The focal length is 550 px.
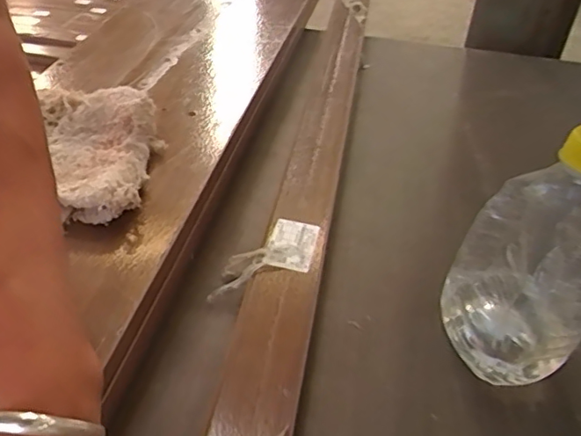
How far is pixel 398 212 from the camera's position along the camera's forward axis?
0.584m

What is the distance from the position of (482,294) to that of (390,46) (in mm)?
614

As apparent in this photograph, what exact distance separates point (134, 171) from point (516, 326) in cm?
32.8

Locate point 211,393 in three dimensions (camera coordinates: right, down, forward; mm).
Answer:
(-56, 124, 384)

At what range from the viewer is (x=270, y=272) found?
466 millimetres

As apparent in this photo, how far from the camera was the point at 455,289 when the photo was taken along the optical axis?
18.13 inches

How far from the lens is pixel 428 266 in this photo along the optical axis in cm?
50.7

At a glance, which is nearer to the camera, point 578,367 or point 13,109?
point 13,109

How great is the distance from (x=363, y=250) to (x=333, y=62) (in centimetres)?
32.8

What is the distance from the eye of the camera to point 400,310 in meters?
0.464

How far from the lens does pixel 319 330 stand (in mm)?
446

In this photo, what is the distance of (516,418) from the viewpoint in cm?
40.0

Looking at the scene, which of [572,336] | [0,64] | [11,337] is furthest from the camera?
[572,336]

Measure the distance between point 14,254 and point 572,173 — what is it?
12.25 inches

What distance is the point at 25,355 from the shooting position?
221mm

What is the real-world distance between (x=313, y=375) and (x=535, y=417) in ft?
0.521

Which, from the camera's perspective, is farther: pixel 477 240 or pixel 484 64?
pixel 484 64

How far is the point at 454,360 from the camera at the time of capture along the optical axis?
43.0 cm

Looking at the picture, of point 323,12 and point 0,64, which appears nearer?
point 0,64

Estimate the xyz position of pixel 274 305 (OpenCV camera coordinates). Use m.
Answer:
(-0.013, 0.071, 0.442)

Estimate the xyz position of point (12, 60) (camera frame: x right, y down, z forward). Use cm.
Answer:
(-15.1, -8.6, 28.7)

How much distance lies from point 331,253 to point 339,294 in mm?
57

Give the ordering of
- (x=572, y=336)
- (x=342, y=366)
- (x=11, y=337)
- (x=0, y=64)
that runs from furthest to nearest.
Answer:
(x=342, y=366)
(x=572, y=336)
(x=0, y=64)
(x=11, y=337)
